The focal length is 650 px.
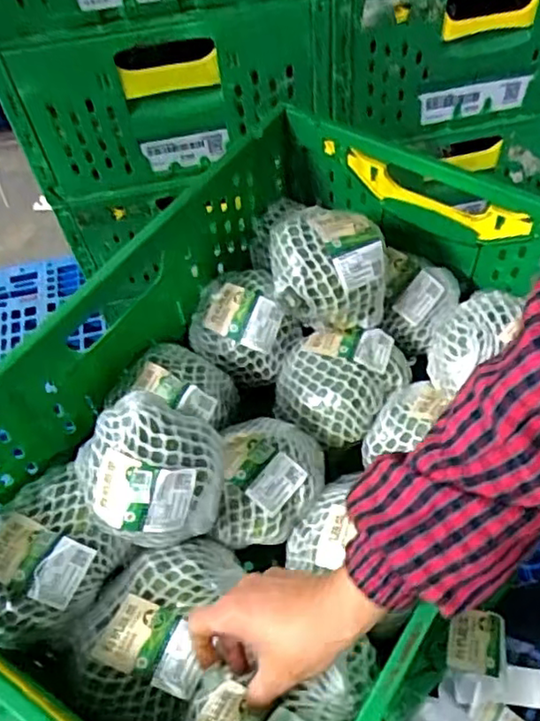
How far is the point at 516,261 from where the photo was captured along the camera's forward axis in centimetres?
70.1

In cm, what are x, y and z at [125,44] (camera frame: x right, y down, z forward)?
(-17.1, -37.2, 78.5)

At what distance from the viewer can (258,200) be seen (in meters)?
0.773

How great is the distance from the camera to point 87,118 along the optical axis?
83.3 cm

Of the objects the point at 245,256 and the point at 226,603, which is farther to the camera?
the point at 245,256

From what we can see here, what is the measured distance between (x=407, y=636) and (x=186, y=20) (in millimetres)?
709

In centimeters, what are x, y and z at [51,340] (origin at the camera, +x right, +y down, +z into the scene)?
(-19.1, -1.7, 57.6)

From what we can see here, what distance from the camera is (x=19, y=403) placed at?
1.918 ft

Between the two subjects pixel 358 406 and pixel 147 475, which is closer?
pixel 147 475

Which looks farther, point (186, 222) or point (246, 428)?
point (186, 222)

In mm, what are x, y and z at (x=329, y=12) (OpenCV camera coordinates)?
(72, -416, 790)

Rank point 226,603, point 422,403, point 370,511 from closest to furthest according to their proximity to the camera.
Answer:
point 370,511 < point 226,603 < point 422,403

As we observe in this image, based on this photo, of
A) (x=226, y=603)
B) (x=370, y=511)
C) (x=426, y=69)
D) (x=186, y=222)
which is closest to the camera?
(x=370, y=511)

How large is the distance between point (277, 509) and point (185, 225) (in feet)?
1.044

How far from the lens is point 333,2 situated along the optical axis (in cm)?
77.5

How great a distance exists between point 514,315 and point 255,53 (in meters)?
0.487

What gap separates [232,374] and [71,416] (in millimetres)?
179

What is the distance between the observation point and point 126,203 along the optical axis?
95.5cm

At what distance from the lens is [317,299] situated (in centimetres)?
63.6

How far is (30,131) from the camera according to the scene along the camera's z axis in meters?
0.826

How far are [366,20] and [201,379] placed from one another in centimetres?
50.8

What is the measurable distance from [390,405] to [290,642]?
11.62 inches

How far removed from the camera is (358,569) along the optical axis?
385 millimetres
